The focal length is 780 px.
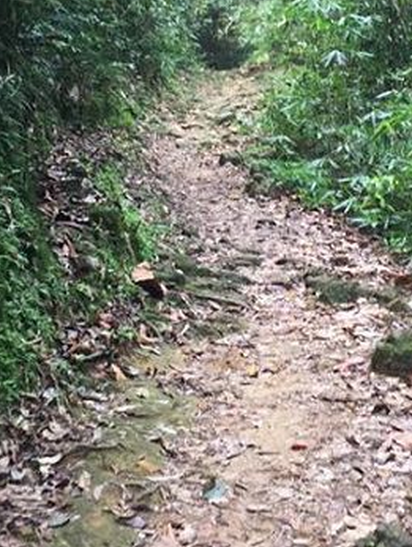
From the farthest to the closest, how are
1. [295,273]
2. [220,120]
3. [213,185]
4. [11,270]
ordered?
[220,120]
[213,185]
[295,273]
[11,270]

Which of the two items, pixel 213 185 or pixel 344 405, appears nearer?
pixel 344 405

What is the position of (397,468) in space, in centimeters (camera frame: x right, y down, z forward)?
(80, 80, 342)

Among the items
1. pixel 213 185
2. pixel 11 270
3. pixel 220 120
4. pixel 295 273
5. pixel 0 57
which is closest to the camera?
pixel 11 270

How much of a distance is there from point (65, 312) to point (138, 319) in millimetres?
585

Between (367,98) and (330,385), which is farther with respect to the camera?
(367,98)

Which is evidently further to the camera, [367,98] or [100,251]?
[367,98]

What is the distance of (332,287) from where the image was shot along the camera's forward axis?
5.55m

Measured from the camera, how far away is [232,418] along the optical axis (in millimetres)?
4041

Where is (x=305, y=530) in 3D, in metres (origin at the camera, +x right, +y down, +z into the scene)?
(0.38, 0.95, 3.13)

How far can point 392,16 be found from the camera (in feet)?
31.0

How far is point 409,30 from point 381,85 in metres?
0.80

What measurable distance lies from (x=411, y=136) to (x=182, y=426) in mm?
4771

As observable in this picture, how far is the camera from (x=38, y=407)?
3763mm

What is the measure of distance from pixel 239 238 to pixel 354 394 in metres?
2.90

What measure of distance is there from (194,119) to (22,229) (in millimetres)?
7699

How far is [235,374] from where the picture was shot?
4524 millimetres

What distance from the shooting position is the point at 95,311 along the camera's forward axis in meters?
4.61

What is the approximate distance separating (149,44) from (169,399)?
6.94m

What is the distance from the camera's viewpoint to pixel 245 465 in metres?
3.62

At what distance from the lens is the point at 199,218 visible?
7148mm

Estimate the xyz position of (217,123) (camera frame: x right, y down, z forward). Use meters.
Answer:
(0.17, -2.23, 11.39)

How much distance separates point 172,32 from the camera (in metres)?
11.4
